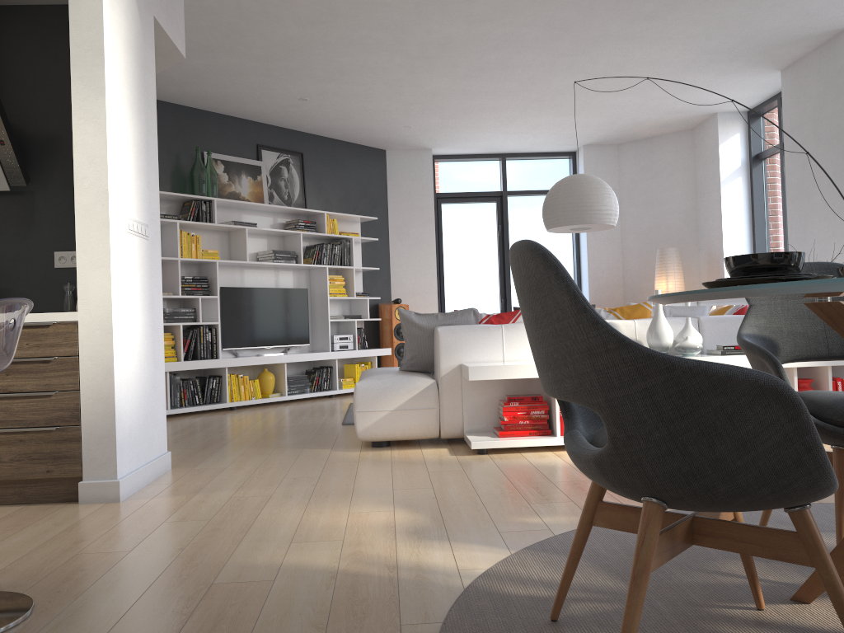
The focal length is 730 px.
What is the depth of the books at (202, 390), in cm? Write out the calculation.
Edges: (202, 376), (201, 404)
Real size ~ 26.1 cm
Size in the image = sqrt((202 - 201)**2 + (404 - 376)**2) = 28 px
Distance = focal length * real size / size in the image = 730 * 26.1 / 28 = 680.5 cm
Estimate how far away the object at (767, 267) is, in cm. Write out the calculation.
Edges: (702, 284), (829, 273)
Real size ~ 27.5 cm
Size in the image = sqrt((829 - 702)**2 + (284 - 273)**2) = 127 px
Distance = focal length * real size / size in the image = 730 * 27.5 / 127 = 158.1 cm
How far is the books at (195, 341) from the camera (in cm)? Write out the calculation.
Edges: (195, 326), (197, 359)
Real size ~ 31.7 cm
Size in the image = sqrt((197 - 195)**2 + (359 - 326)**2) = 33 px
Distance = focal length * real size / size in the image = 730 * 31.7 / 33 = 701.2 cm
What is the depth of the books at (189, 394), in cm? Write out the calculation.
Edges: (187, 378), (190, 406)
Real size ~ 26.0 cm
Size in the image = sqrt((190 - 187)**2 + (406 - 378)**2) = 28 px
Distance = focal length * real size / size in the image = 730 * 26.0 / 28 = 677.9 cm
